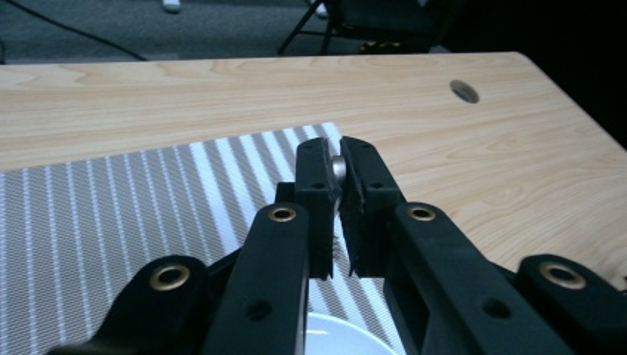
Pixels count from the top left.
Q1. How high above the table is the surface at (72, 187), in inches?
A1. 0.0 in.

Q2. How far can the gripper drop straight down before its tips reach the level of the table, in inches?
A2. 6.2 in.

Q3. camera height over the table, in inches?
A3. 9.4 in.

